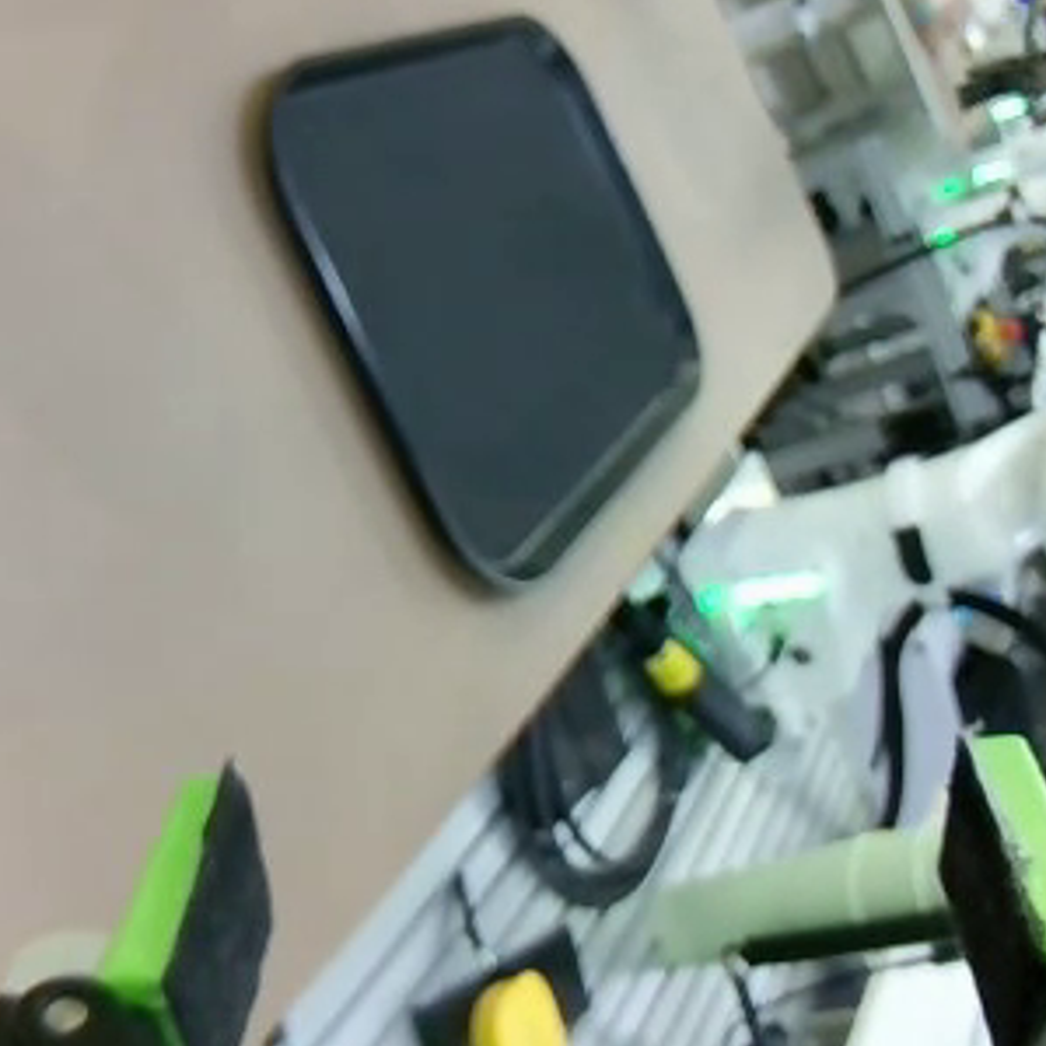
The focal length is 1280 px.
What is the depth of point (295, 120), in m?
0.558
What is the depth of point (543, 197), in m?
0.733
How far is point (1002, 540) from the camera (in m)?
0.994
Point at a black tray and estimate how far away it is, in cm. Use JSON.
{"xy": [463, 208], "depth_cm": 65.6}
